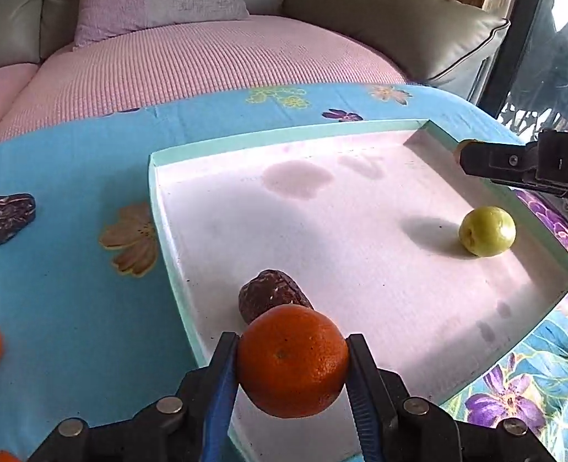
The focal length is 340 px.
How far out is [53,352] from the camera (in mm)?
152

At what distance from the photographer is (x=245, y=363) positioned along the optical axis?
0.10 meters

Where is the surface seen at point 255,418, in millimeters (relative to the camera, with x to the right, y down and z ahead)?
(-14, 90, 145)

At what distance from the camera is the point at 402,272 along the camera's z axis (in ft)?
0.71

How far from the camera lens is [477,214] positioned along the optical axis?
0.725 ft

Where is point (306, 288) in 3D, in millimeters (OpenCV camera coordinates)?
(13, 34, 202)

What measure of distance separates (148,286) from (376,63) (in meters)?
0.57

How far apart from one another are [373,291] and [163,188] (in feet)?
0.57

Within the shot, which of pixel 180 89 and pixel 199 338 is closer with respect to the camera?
pixel 199 338

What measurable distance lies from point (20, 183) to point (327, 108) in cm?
34.1

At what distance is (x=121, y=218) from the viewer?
0.23 metres

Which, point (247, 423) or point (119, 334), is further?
point (119, 334)

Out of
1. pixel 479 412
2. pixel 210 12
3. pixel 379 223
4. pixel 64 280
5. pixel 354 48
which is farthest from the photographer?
pixel 210 12

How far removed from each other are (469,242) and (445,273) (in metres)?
0.03

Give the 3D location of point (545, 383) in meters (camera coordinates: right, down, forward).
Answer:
(0.184, 0.103, 0.166)

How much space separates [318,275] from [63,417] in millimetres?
172

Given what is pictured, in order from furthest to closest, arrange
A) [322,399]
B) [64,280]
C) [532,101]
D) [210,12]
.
1. [532,101]
2. [210,12]
3. [64,280]
4. [322,399]

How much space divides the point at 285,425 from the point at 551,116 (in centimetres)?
154.6

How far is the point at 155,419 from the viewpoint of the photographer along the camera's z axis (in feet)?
0.22

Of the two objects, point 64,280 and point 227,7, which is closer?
point 64,280

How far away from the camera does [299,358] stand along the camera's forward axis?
3.81 inches

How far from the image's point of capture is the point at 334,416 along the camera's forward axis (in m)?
0.15

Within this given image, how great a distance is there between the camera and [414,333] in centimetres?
18.6
